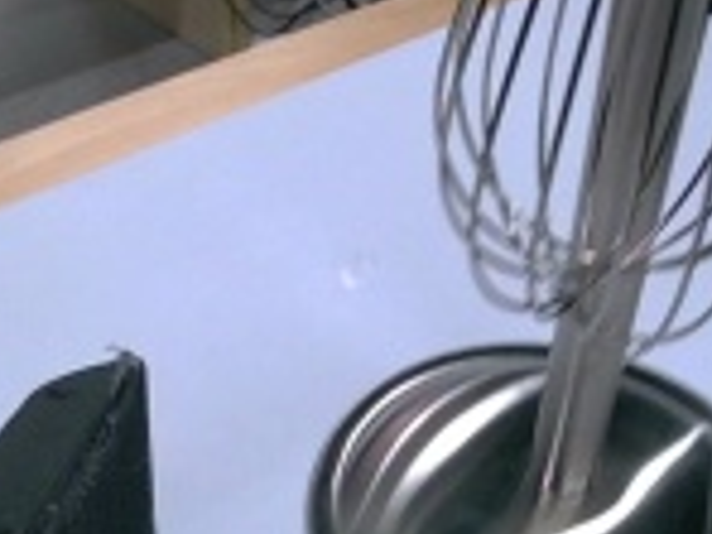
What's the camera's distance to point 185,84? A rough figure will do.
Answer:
0.54 m
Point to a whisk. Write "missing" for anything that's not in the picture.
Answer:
618,64
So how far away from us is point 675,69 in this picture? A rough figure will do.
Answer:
0.21 m
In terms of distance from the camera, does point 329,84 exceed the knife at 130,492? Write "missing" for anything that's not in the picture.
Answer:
missing
